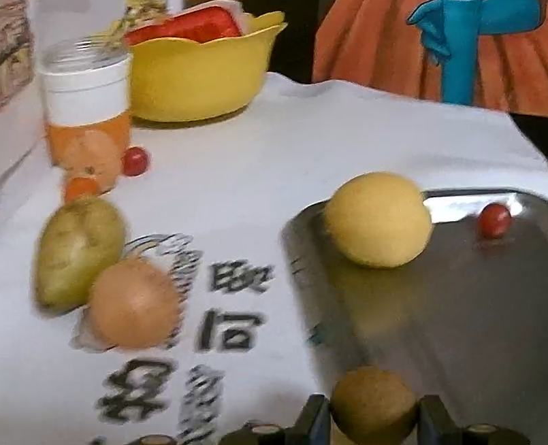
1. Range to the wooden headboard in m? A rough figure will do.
wooden headboard not found
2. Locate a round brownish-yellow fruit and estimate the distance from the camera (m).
(374,406), 0.15m
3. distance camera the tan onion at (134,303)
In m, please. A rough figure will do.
0.24
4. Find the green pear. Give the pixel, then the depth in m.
(78,250), 0.26m
